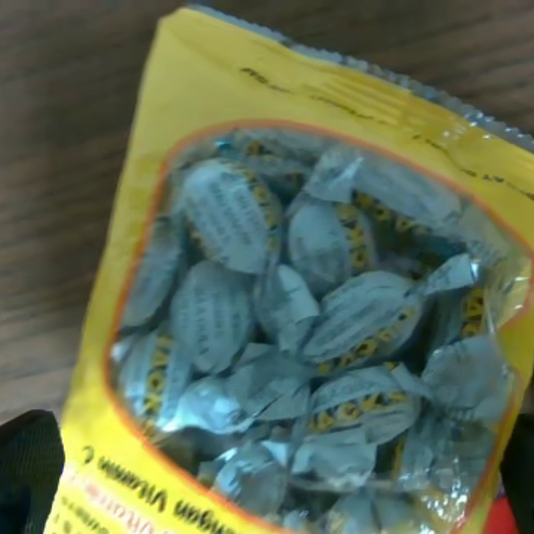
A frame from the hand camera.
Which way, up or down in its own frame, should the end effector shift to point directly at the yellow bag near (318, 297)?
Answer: Up
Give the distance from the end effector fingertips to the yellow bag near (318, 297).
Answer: Around 2.9 cm
